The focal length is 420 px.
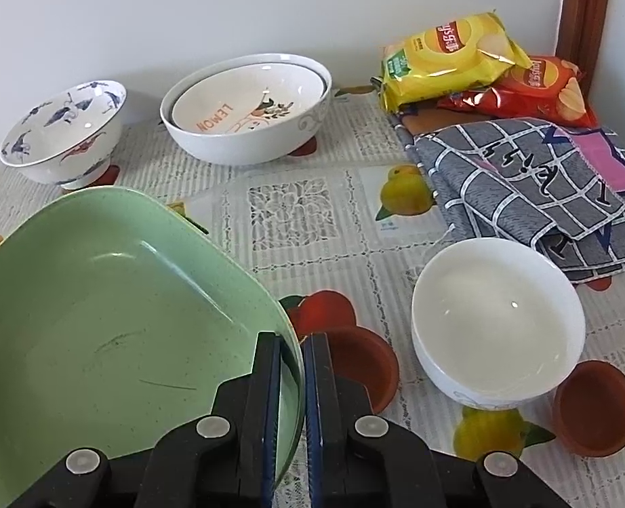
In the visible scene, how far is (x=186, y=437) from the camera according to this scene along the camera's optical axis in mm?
74

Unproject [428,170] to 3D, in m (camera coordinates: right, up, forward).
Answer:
(0.112, 0.079, 0.386)

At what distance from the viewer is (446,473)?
70 mm

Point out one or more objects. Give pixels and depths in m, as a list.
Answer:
- checked cloth (554,190): 0.352 m
- plain white bowl (497,319): 0.288 m

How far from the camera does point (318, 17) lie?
1.631 feet

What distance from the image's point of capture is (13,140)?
42.6 centimetres

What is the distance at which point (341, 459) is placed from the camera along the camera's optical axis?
0.074m

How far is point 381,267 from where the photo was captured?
13.70 inches

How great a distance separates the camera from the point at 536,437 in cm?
24.2

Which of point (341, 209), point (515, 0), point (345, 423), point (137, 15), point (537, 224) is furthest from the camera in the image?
point (515, 0)

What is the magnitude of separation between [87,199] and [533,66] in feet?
1.708

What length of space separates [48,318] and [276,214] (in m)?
0.269

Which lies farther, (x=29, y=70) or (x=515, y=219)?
(x=29, y=70)

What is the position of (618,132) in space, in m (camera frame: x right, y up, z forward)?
(0.493, 0.187, 0.516)

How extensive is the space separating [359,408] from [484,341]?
233 mm

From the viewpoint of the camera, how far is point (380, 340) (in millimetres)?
276

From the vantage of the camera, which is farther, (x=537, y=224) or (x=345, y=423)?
(x=537, y=224)

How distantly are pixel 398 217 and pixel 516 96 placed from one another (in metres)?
0.225
